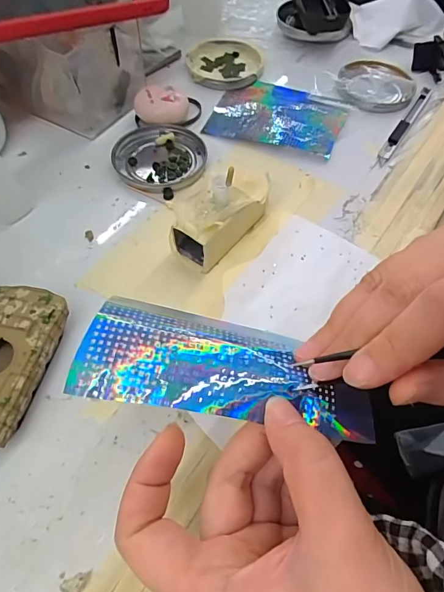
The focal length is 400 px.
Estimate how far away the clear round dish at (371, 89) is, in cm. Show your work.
Edges: (337, 76), (414, 96)
Real size ≈ 8.3 cm
Size in the image = √((414 − 337)² + (96 − 76)²) = 80 px
Distance = focal length × real size ÷ size in the image = 400 × 8.3 ÷ 80 = 41.5 cm
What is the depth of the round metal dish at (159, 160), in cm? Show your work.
Edges: (110, 160), (207, 160)
Real size ≈ 8.4 cm
Size in the image = 207 − 110 = 97 px
Distance = focal length × real size ÷ size in the image = 400 × 8.4 ÷ 97 = 34.6 cm
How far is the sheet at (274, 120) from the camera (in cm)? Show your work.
Edges: (214, 106), (341, 131)
Real size ≈ 12.4 cm
Size in the image = √((341 − 214)² + (131 − 106)²) = 129 px
Distance = focal length × real size ÷ size in the image = 400 × 12.4 ÷ 129 = 38.4 cm
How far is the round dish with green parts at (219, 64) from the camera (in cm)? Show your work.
Edges: (185, 63), (263, 63)
Real size ≈ 8.3 cm
Size in the image = 263 − 185 = 78 px
Distance = focal length × real size ÷ size in the image = 400 × 8.3 ÷ 78 = 42.6 cm
